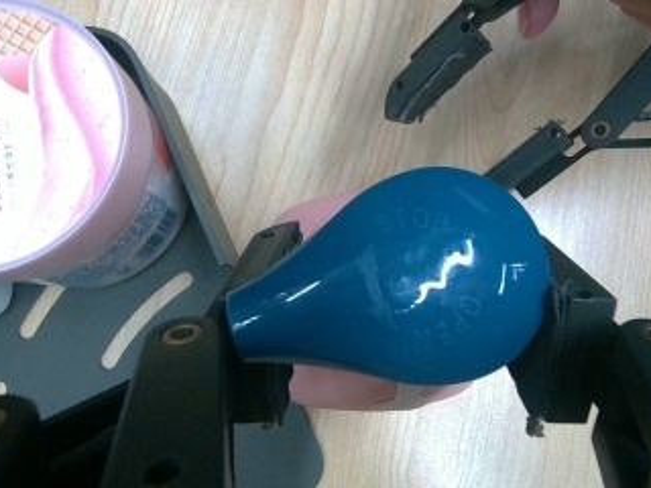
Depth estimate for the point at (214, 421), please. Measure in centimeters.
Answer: 5.5 cm.
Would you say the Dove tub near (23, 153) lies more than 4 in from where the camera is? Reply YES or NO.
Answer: YES.
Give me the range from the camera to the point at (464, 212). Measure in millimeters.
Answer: 71 mm.
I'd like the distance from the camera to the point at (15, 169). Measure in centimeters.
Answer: 14.8 cm.
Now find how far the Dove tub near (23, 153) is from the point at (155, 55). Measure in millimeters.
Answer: 108 mm.
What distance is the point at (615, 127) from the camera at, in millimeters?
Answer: 120 mm.
